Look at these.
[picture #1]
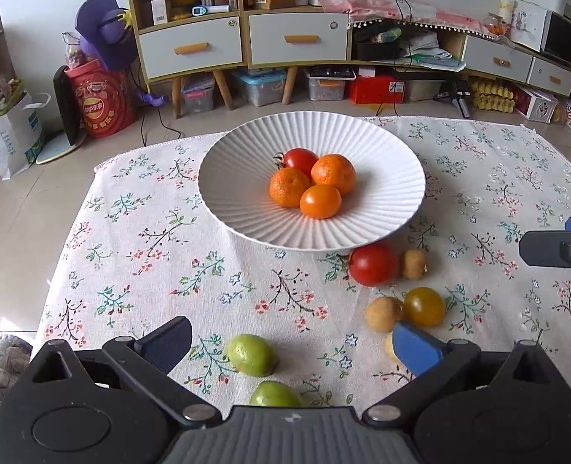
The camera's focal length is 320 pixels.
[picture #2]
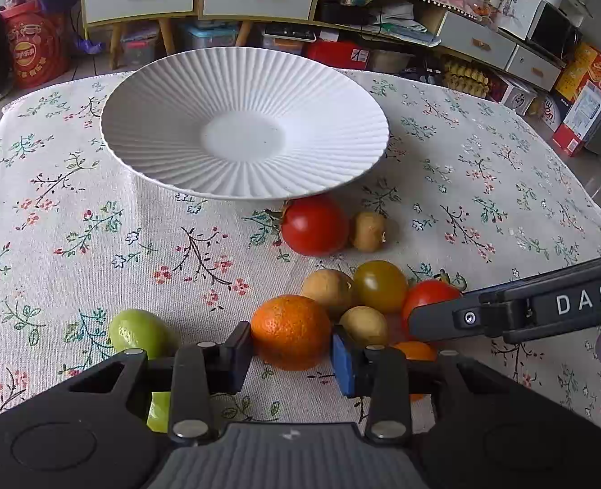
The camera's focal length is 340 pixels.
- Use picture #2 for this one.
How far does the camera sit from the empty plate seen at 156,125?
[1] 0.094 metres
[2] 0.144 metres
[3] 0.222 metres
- [3]
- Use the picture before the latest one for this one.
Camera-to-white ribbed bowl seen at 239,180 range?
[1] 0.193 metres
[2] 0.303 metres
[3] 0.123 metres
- [2]
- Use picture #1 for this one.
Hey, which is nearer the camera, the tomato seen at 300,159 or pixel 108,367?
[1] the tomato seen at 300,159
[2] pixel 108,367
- [2]
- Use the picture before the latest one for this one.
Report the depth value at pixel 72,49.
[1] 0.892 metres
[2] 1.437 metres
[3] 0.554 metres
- [1]
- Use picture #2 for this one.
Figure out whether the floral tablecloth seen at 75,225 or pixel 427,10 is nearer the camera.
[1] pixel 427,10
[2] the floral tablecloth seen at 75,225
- [2]
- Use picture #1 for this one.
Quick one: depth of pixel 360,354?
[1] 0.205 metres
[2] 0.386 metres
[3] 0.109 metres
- [1]
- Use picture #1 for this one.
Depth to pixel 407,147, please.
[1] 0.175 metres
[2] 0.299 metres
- [2]
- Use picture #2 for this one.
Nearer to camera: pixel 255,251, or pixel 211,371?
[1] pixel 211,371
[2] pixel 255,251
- [1]
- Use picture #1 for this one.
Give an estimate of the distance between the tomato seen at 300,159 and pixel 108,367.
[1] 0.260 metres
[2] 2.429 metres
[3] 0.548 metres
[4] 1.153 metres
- [1]
